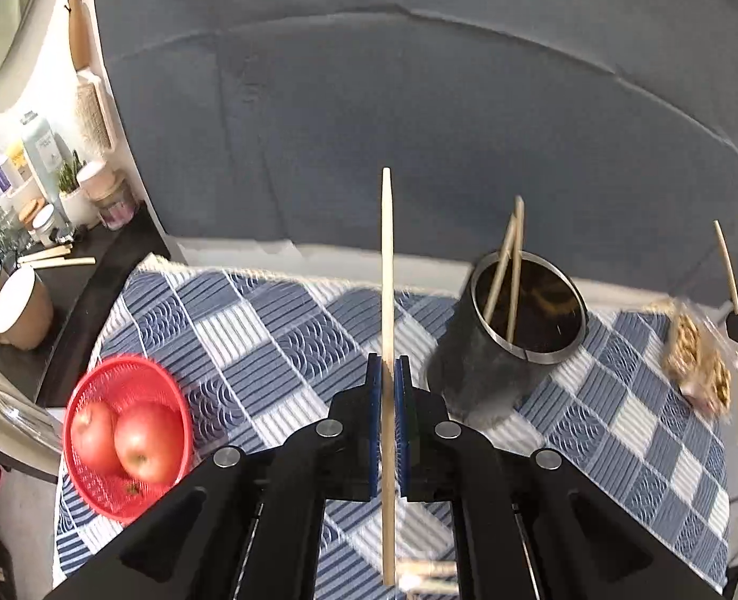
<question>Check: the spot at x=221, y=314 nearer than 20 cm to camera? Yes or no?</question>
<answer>No.</answer>
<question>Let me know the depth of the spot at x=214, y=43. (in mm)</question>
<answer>227</answer>
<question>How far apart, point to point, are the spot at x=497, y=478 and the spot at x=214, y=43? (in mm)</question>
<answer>387</answer>
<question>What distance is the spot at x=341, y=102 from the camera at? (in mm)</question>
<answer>279</answer>
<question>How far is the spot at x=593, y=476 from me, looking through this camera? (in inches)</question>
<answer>10.8</answer>
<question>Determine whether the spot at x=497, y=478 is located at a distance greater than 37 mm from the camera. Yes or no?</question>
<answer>Yes.</answer>
